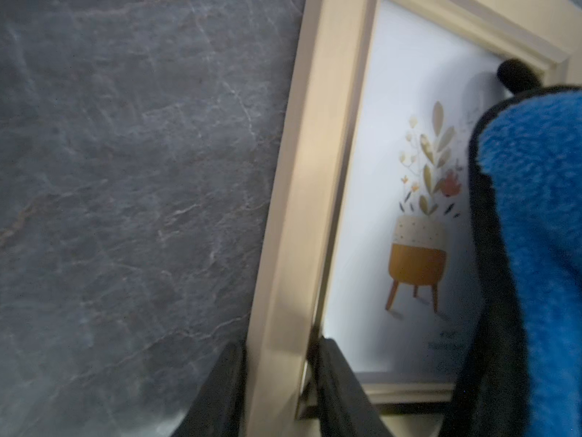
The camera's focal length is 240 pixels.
How far away does the surface at (x=396, y=196) sit from the point where this was shot? (Unit: inches) No need to be exact.
Answer: ~4 inches.
How far away does the surface at (x=397, y=80) sit from the point where this was shot? (Unit: inches) No need to be exact.
Answer: ~4 inches.
How far away does the surface at (x=195, y=394) sit from the point where this was shot? (Unit: inches) No need to be exact.
Answer: ~4 inches.
